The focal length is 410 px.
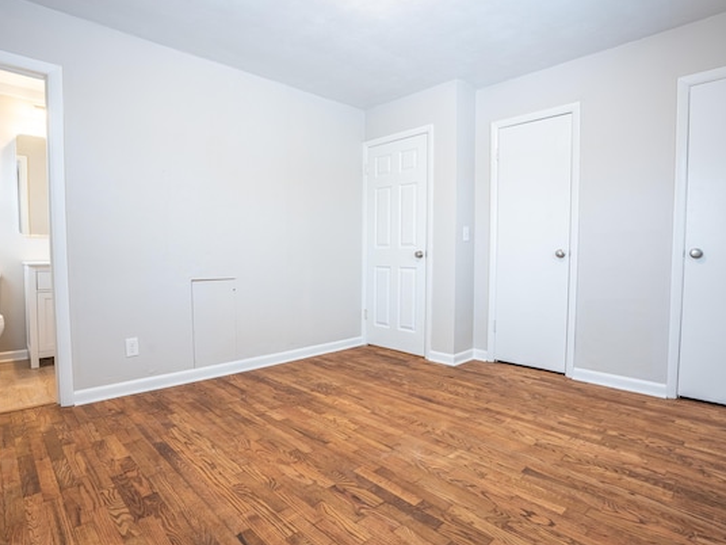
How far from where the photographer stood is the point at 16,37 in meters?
2.33

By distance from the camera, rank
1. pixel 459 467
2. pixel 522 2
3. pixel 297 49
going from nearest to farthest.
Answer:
1. pixel 459 467
2. pixel 522 2
3. pixel 297 49

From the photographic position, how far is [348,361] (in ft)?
11.9

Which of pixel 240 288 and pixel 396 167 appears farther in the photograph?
pixel 396 167

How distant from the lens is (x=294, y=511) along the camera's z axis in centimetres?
150

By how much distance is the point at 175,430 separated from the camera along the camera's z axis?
2206mm

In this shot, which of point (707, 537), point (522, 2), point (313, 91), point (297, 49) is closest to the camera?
point (707, 537)

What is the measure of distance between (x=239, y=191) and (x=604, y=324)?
2.97 meters

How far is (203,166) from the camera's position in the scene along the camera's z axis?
121 inches

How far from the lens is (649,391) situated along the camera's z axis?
2728mm

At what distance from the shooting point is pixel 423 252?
3.72 metres

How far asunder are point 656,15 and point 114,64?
340 cm

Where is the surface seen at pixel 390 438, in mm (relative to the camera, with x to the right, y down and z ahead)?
(145, 860, 2096)

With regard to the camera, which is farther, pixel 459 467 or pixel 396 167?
pixel 396 167

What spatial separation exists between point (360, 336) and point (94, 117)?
2.88 meters

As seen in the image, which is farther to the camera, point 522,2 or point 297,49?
point 297,49

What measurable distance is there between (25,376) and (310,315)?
2260mm

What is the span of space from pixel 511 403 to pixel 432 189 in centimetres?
192

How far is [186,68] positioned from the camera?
296 centimetres

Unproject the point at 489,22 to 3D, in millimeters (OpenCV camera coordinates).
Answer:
(789, -1554, 2513)

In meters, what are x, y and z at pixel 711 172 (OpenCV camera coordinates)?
(2.17, -0.62, 2.49)

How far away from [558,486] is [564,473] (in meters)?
0.11

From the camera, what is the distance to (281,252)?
3.59m
